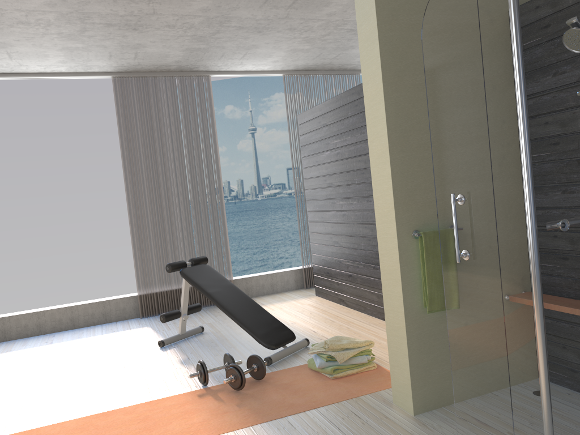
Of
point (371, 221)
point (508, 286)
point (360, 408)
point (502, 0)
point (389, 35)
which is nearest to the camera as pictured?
point (502, 0)

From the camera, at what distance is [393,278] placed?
8.82 ft

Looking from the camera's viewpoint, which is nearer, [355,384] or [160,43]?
[355,384]

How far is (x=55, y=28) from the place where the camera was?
4.07 meters

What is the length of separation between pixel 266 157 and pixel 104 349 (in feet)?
103

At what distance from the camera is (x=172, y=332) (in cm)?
493

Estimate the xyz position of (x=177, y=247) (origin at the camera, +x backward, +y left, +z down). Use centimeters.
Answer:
(-583, 131, 35)

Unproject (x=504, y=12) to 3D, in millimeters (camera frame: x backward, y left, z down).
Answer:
(-1833, -782, -749)

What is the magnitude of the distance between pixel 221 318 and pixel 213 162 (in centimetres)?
185

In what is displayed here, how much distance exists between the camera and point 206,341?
14.8 feet

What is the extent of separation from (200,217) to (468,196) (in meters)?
4.24

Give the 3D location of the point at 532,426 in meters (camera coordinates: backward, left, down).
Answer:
(-1.93, -0.93, 0.80)

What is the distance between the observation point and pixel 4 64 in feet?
16.0

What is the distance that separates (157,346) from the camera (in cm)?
448

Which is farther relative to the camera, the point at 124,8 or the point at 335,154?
the point at 335,154

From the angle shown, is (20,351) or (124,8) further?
(20,351)

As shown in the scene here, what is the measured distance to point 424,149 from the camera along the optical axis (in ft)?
8.75

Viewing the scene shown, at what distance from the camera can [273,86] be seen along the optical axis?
115 ft

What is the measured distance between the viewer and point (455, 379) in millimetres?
2340

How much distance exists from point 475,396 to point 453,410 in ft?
1.69

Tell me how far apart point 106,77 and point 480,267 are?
4828 mm

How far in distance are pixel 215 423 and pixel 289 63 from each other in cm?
434

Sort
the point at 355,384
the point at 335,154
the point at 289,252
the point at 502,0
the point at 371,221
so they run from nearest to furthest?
the point at 502,0 < the point at 355,384 < the point at 371,221 < the point at 335,154 < the point at 289,252
